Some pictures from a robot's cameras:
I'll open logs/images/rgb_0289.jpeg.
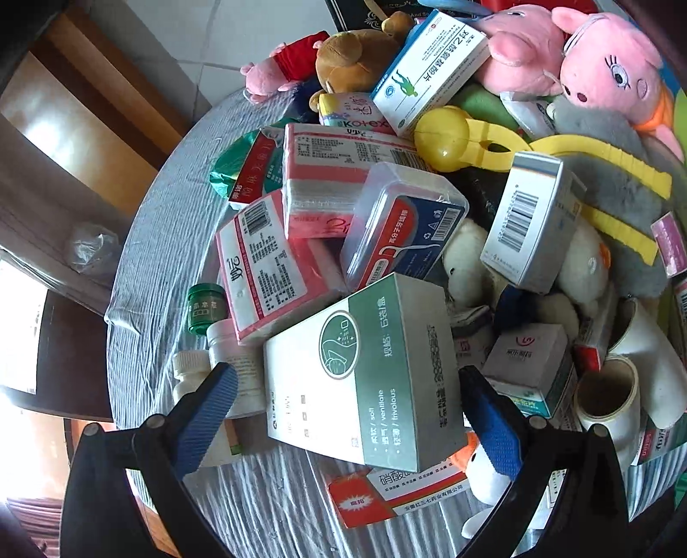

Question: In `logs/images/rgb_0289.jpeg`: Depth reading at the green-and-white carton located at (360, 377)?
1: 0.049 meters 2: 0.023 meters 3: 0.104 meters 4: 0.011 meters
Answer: 3

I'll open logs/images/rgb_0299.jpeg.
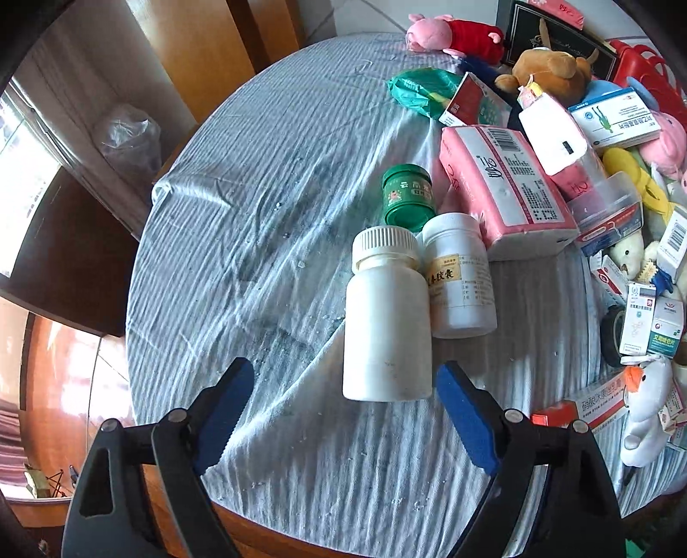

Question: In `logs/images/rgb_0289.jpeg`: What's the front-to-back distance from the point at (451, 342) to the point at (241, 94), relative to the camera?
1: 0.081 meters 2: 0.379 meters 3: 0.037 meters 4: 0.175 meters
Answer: 2

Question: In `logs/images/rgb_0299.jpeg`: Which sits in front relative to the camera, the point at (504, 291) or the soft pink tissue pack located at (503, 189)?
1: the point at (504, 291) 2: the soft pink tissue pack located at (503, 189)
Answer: 2

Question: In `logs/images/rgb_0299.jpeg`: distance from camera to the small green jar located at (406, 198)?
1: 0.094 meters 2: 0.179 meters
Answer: 2

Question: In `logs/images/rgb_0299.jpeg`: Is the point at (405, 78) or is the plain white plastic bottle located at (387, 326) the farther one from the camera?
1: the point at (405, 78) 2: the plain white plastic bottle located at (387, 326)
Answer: 1

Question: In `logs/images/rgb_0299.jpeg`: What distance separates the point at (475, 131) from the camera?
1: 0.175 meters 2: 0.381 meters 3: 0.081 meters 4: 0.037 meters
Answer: 1

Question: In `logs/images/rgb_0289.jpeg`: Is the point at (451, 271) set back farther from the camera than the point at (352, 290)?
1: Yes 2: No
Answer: 2

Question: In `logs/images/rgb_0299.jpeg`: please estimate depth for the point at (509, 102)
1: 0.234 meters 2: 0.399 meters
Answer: 1

